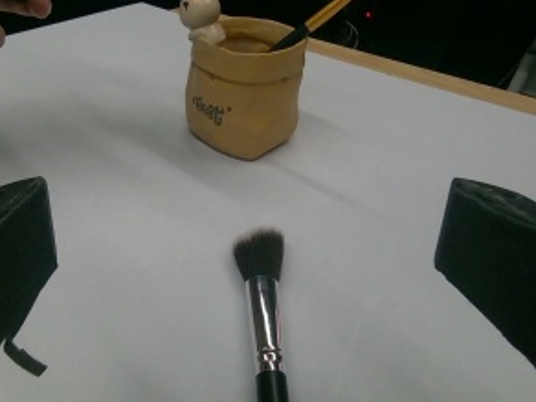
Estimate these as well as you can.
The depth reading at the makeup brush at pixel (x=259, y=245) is 7.8 inches.
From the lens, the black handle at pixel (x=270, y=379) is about 5.9 inches away.
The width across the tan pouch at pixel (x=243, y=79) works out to 3.0 inches.
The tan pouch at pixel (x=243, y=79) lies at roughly 9.7 inches from the camera.
